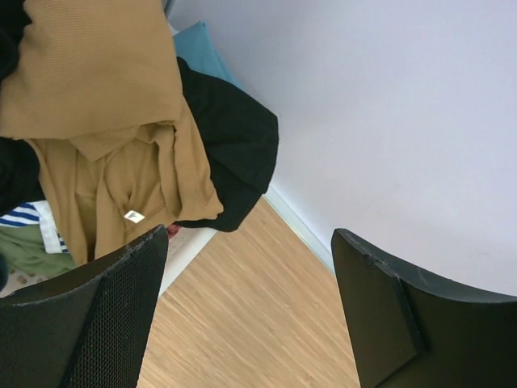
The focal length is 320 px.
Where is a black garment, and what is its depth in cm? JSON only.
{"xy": [237, 128], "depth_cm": 37.4}
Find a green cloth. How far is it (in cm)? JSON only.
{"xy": [22, 248], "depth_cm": 30.8}
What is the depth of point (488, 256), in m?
0.395
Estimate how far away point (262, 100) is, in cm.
43.0
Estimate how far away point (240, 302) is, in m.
0.457
